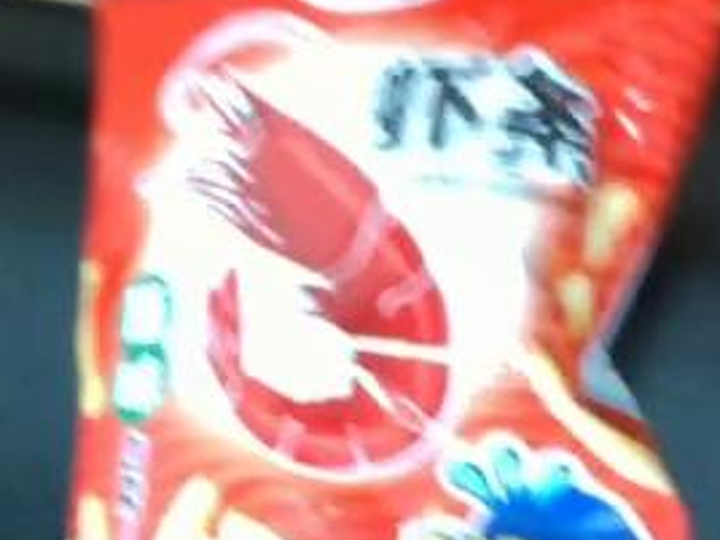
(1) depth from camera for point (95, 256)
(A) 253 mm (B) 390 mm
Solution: (B) 390 mm
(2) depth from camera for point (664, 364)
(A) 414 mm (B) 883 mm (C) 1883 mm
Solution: (A) 414 mm
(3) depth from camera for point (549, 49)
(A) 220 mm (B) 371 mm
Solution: (B) 371 mm
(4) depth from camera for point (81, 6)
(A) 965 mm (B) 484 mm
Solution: (B) 484 mm
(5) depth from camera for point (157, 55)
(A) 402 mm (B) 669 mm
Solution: (A) 402 mm
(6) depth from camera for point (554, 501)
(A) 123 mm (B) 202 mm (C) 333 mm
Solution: (C) 333 mm
